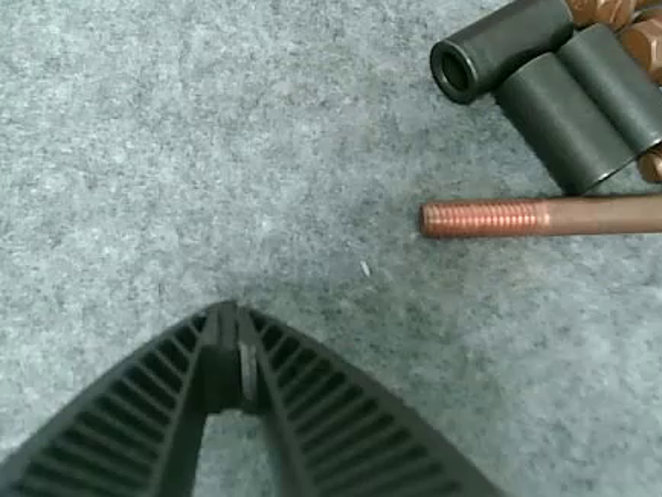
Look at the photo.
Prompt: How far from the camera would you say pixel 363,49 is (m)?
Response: About 0.188 metres.

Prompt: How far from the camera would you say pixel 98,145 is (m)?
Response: About 0.170 metres.

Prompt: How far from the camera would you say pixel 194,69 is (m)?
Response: About 0.179 metres.

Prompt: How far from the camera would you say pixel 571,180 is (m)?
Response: About 0.173 metres.

